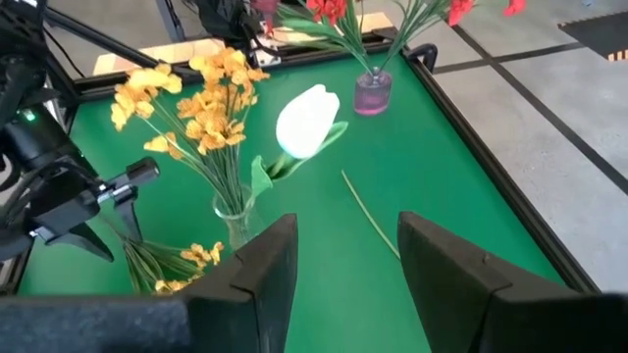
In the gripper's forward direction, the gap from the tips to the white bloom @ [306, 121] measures 3.7 in.
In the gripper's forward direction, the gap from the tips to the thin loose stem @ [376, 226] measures 12.7 in.
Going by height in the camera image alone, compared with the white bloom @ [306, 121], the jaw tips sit lower.
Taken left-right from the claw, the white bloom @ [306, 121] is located 0.6 in left.
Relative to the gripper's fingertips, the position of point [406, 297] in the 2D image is lower.
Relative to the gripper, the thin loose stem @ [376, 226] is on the right.
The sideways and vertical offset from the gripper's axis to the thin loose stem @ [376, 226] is 3.3 in right and 7.2 in down.
